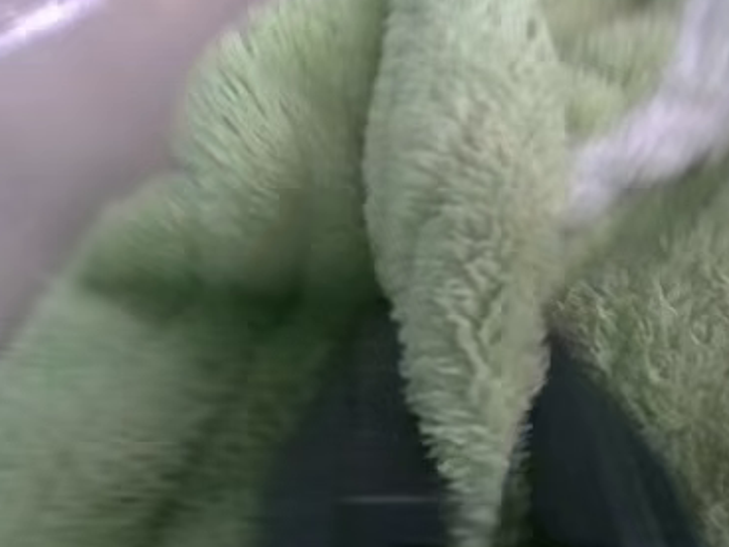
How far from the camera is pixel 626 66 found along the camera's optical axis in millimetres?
90

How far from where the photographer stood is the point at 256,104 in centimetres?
8.5

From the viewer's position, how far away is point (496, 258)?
67mm

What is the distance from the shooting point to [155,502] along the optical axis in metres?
0.084

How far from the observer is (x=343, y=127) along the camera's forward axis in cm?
8.6

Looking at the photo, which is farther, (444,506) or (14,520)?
(14,520)

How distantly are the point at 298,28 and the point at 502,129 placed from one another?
0.029m

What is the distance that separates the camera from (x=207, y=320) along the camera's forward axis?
95mm

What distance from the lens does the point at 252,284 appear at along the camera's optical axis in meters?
0.091

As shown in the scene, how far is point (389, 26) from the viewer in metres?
0.082

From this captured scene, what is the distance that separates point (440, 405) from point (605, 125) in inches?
1.57

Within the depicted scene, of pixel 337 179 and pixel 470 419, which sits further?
pixel 337 179

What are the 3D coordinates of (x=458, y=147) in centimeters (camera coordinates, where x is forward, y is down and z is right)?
(7.0, -1.1, 0.8)

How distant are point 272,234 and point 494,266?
30 millimetres

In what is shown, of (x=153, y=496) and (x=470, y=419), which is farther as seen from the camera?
(x=153, y=496)

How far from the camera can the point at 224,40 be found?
0.287ft

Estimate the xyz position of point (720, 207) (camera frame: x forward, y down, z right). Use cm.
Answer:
(9.0, -0.8, 4.1)

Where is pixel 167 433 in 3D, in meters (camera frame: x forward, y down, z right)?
(0.088, 0.018, -0.022)

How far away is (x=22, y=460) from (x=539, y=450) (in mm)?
58

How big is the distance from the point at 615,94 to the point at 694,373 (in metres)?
0.032

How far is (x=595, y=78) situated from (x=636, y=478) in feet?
0.155
